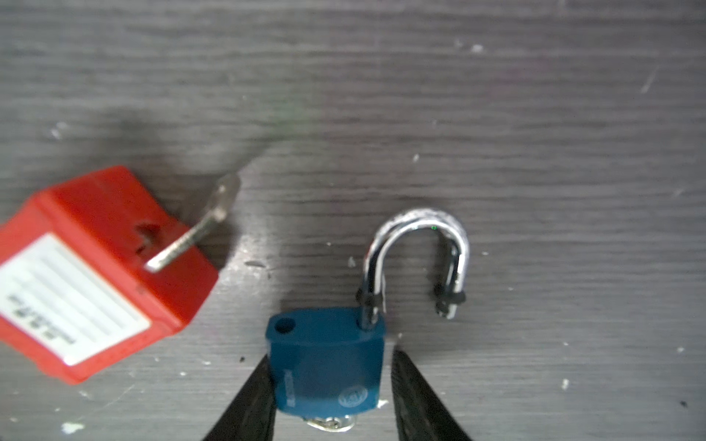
Seen from the camera, would moving rightward make the gripper's sideways miss of the red padlock seen at x=94, y=297 worse?
Yes
An arm moving in from the image's right side grabs the first object it reaches horizontally. Which is it, the blue padlock seen at x=327, y=343 or the red padlock seen at x=94, y=297?
The blue padlock
